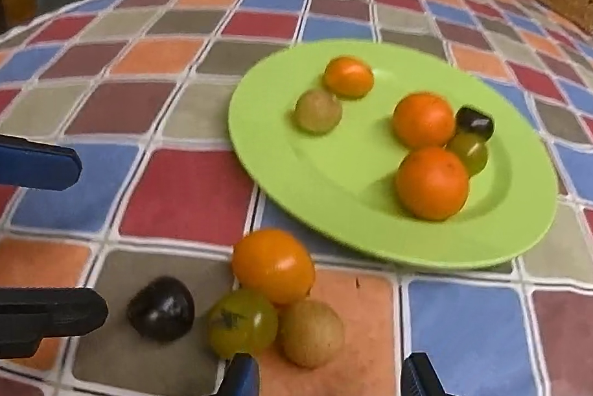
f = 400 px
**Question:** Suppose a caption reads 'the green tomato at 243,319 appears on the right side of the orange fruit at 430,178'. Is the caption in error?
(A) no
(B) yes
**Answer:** B

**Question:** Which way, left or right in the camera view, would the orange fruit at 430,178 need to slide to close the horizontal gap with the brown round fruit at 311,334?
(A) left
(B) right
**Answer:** A

